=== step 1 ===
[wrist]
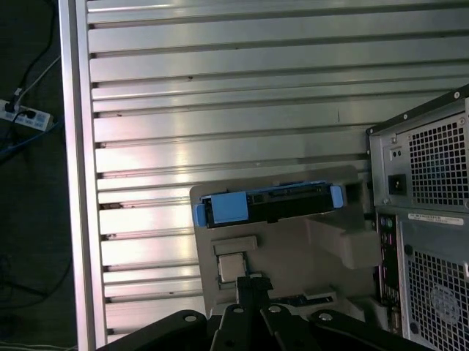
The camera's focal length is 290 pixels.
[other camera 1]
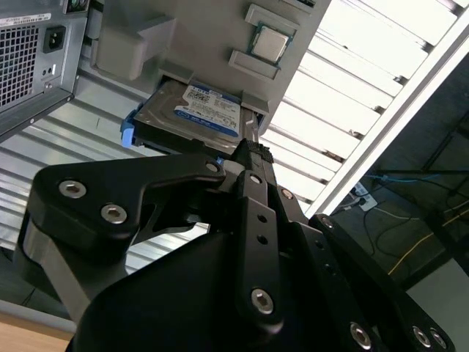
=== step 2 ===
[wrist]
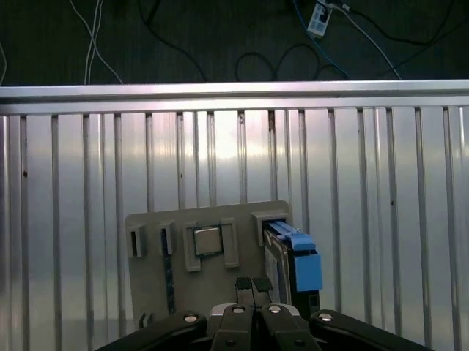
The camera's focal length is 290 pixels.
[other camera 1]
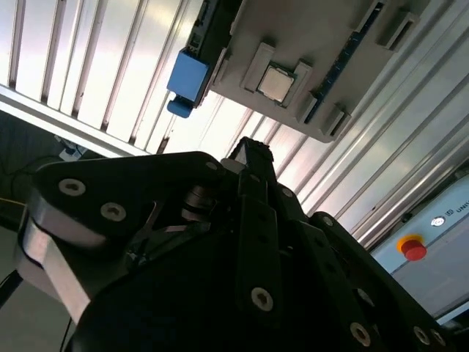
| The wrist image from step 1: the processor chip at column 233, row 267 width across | 3 centimetres |
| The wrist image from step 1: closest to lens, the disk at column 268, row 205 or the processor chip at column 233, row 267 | The disk |
